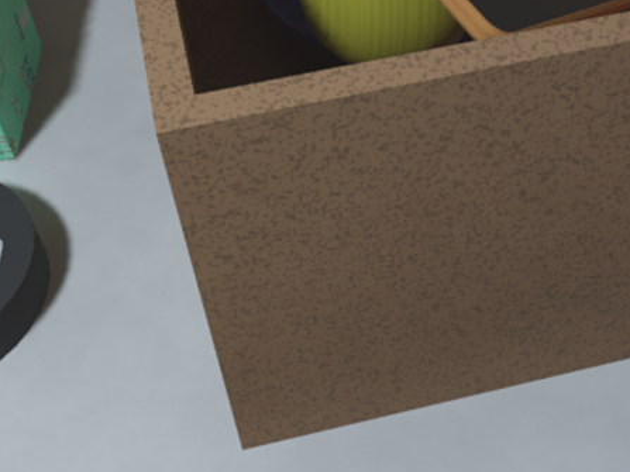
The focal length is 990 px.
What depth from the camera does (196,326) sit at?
411 millimetres

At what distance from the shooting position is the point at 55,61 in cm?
52.2

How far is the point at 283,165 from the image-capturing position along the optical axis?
260 millimetres

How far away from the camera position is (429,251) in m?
0.304

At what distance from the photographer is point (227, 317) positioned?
30.7 centimetres
